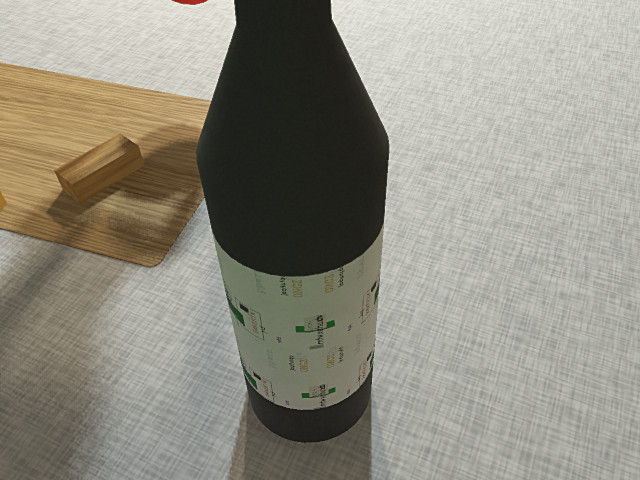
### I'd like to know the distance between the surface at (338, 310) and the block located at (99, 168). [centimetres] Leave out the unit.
30.3

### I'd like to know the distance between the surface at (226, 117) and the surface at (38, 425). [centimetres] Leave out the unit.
25.4

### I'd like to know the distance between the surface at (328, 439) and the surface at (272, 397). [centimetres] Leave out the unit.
5.4

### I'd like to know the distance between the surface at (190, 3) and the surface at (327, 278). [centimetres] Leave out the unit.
36.6

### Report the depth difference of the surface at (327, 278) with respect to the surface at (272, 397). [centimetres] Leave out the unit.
-7.6

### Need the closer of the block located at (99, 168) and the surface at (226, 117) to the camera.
surface at (226, 117)

